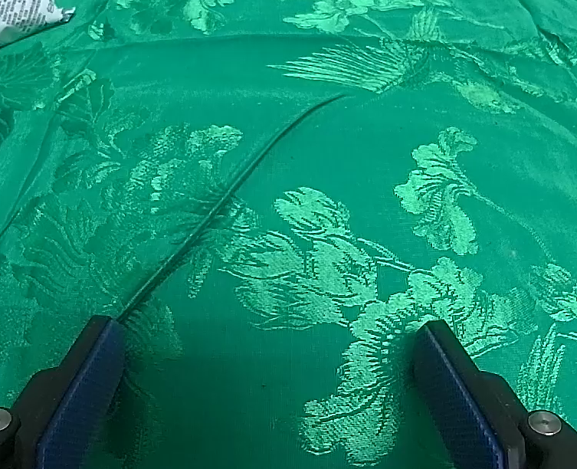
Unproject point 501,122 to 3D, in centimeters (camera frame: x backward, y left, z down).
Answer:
(-17.3, -8.6, -4.4)

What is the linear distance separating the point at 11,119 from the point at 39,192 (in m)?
0.048

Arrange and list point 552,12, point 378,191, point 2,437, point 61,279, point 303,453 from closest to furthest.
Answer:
point 2,437, point 303,453, point 61,279, point 378,191, point 552,12

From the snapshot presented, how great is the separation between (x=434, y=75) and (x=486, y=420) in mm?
153

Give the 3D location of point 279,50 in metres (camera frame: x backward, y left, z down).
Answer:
(-0.193, 0.003, -0.078)

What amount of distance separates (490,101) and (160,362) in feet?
0.525

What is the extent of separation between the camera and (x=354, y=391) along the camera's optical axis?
116 millimetres

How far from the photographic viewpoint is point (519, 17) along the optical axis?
0.229 metres

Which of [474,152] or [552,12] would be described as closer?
[474,152]

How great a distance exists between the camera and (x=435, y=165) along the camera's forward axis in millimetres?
158

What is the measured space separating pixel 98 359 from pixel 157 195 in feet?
0.215

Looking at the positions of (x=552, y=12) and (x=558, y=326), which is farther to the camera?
(x=552, y=12)

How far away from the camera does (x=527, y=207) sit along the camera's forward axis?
0.150 meters

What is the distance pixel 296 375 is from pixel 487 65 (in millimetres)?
165

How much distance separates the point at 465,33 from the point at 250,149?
0.136 meters

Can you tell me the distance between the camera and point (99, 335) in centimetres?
10.0

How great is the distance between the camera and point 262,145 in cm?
16.0

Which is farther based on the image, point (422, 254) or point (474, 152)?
point (474, 152)

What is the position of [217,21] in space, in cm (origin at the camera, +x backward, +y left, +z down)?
(-20.7, 3.3, -10.1)

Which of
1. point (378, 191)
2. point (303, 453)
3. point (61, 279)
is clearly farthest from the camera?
point (378, 191)

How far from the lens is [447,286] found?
133 mm

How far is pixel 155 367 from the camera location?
0.381 ft

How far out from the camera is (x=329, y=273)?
0.134 m
